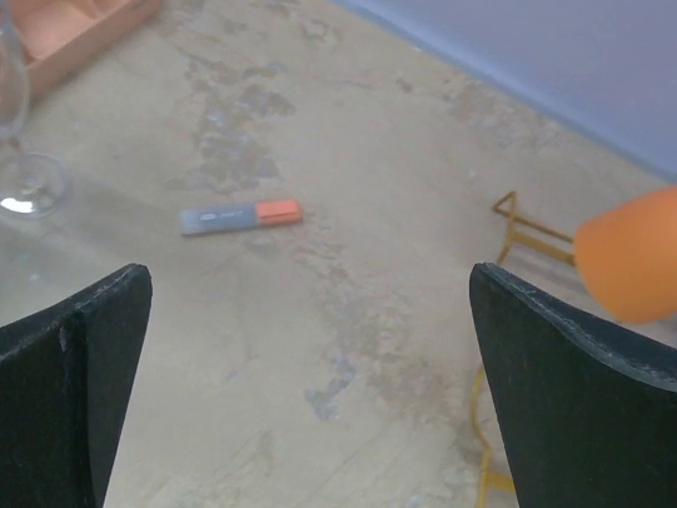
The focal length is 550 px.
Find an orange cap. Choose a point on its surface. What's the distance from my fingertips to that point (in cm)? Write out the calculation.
Where the fingertips would meet: at (309, 273), depth ~ 15.0 cm
Orange cap: at (280, 212), depth ~ 53.0 cm
Forward = object depth - fingertip depth = 53.0 - 15.0 = 38.0 cm
Right of the fingertips ~ -3.2 cm
Down from the fingertips ~ -2.1 cm
Total distance = sqrt(forward**2 + right**2 + down**2) = sqrt(38.0**2 + (-3.2)**2 + (-2.1)**2) = 38.2 cm
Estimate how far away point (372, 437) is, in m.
0.478
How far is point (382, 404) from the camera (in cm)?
49.3
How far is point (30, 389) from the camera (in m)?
0.087
